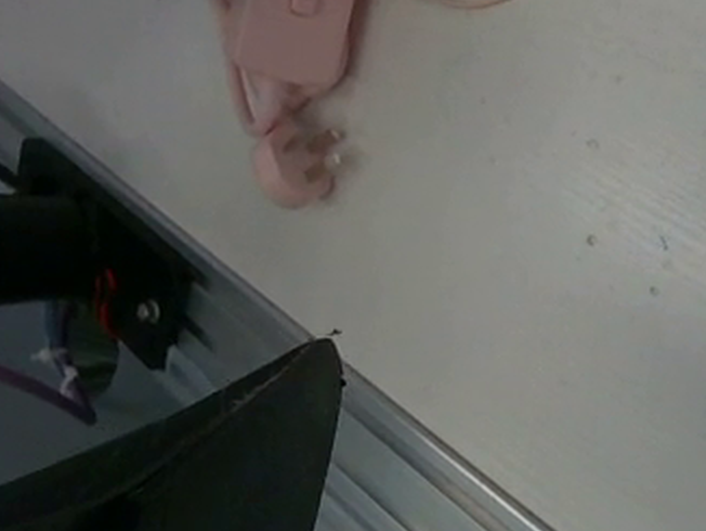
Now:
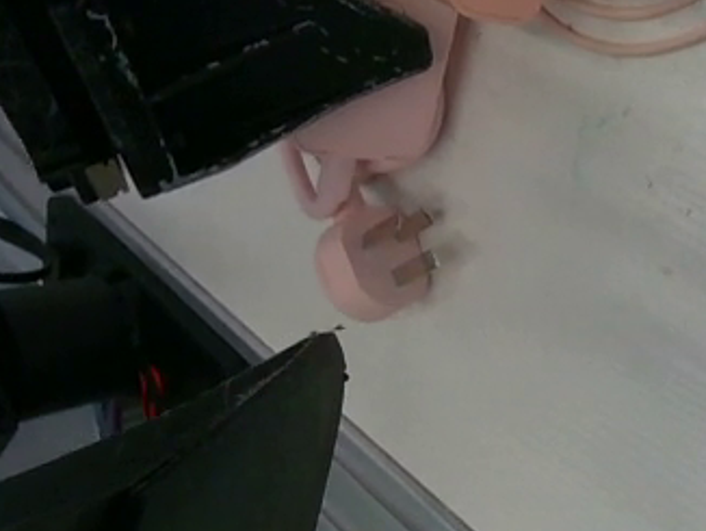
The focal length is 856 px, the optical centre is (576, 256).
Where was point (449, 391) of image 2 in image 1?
[348, 267]
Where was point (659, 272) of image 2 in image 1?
[489, 157]
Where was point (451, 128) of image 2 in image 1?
[354, 69]
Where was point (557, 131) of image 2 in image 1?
[425, 65]
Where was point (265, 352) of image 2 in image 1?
[206, 261]
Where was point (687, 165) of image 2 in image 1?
[506, 81]
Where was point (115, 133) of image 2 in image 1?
moved
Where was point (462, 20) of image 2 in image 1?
out of view
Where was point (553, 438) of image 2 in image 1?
[420, 290]
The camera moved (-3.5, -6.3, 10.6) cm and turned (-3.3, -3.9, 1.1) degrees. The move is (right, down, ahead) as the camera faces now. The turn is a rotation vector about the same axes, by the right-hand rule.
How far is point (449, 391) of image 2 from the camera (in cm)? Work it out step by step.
Same point in image 1: (348, 267)
Lens distortion: small
Corrected for the turn = (348, 267) rotated by (3.3, 3.9, -1.1) degrees = (409, 222)
Shift in y = 222 − 391 = -169 px
Pixels from centre = 222 − 256 = -34 px
Depth = (focal length × move down − pixels from centre × move ahead) / shift = (856 × (-6.3) − (-34) × 10.6) / (-169) = (-5392.8 − (-360.4)) / (-169) = -5032.4 / (-169) = 29.8 cm
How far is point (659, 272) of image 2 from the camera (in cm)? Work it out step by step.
Same point in image 1: (489, 157)
Lens distortion: small
Corrected for the turn = (489, 157) rotated by (3.3, 3.9, -1.1) degrees = (545, 108)
Shift in y = 108 − 272 = -164 px
Pixels from centre = 108 − 256 = -148 px
Depth = (focal length × move down − pixels from centre × move ahead) / shift = (856 × (-6.3) − (-148) × 10.6) / (-164) = (-5392.8 − (-1568.8)) / (-164) = -3824 / (-164) = 23.3 cm
